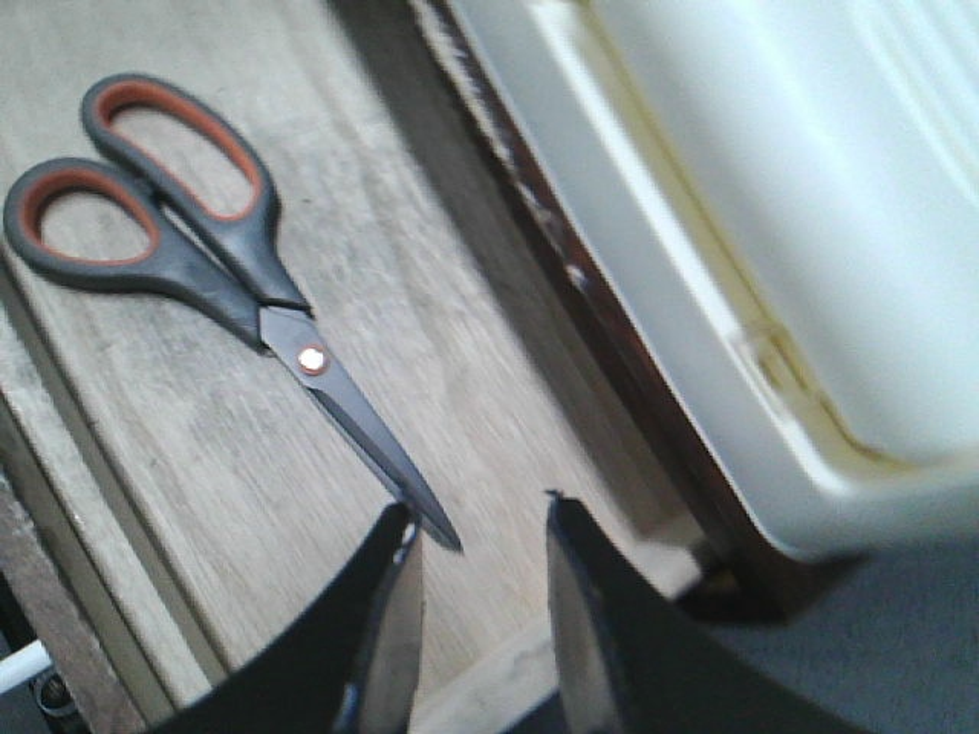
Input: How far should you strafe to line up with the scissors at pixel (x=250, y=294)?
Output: Best guess: 8.0 cm left.
